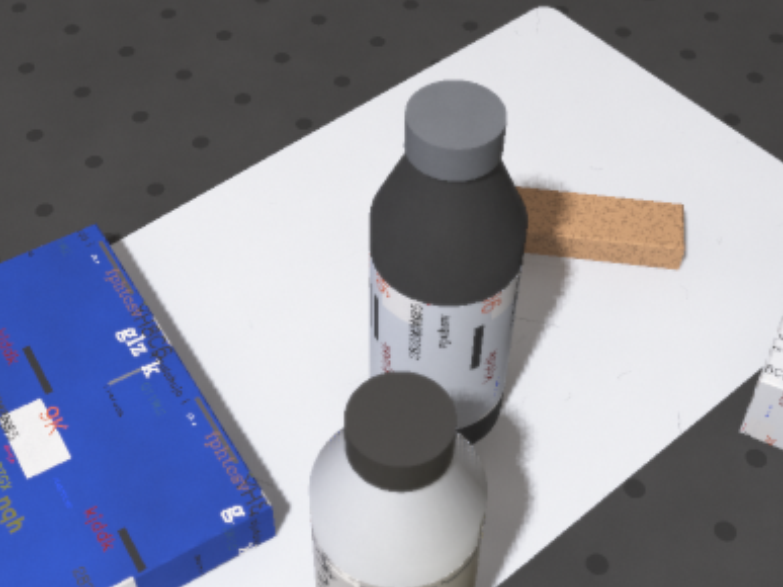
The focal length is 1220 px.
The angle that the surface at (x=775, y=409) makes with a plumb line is 0°.
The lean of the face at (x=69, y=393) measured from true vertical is 90°.
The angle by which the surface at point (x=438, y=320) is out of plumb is 0°.
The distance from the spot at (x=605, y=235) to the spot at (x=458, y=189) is 158 millimeters.
